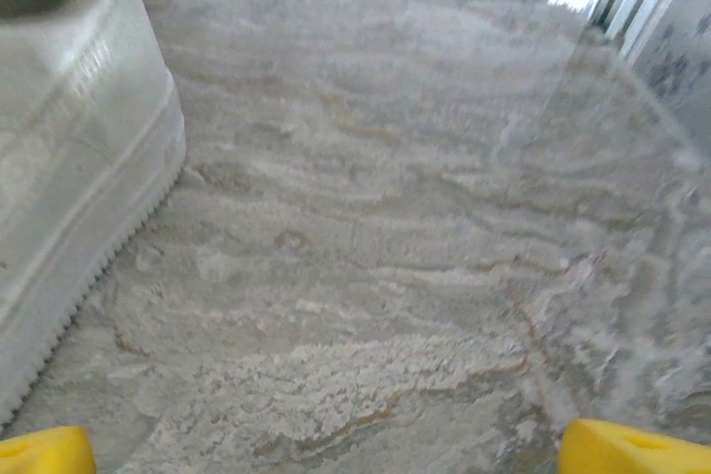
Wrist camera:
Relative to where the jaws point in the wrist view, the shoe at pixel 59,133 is 2 inches up.
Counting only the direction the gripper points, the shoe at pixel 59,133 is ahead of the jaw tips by 4 inches.
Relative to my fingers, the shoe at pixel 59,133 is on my left.
